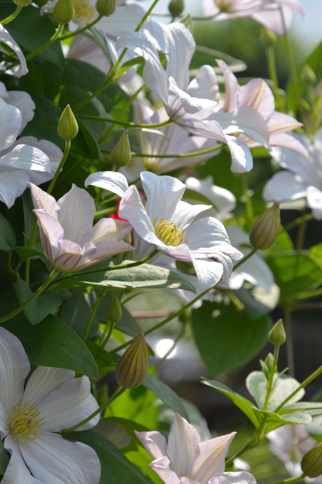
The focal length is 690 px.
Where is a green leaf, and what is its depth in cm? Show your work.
Position in the image: (227, 336)
Edges: (193, 328), (263, 344)
Apparent size = sqrt((263 - 193)^2 + (344 - 328)^2) = 72 px
True size: about 3.5 cm
Depth = focal length * true size / apparent size = 690 * 3.5 / 72 = 33.5 cm
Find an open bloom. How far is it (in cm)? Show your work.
Position in the image: (173, 223)
Edges: (96, 173), (231, 270)
Apparent size = sqrt((231 - 96)^2 + (270 - 173)^2) = 166 px
True size: about 4.8 cm
Depth = focal length * true size / apparent size = 690 * 4.8 / 166 = 20.0 cm
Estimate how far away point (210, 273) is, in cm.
18.3
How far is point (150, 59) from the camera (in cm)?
22.8
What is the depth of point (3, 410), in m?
0.200
